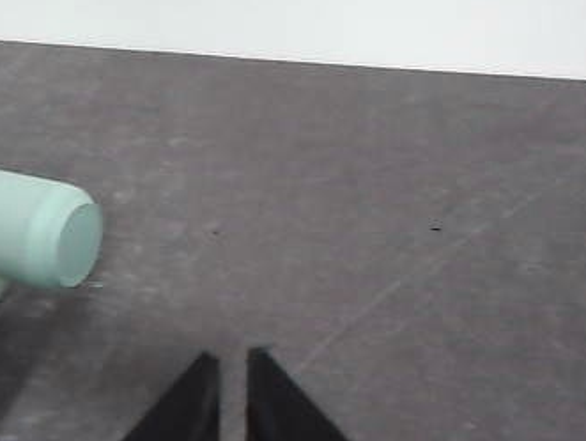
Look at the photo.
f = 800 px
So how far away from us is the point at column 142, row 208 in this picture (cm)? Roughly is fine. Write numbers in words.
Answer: Forty-seven centimetres.
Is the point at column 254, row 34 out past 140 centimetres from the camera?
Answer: No.
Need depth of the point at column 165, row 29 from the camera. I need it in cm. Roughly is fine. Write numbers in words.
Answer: Seventy-two centimetres.
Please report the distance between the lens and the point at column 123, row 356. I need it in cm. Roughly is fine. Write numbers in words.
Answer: Thirty-five centimetres.
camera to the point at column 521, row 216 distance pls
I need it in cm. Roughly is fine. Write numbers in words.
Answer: Forty-nine centimetres.
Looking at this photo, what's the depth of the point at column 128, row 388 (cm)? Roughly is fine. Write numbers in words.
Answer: Thirty-three centimetres.
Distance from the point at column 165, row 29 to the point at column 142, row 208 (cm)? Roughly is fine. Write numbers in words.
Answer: Thirty-one centimetres.
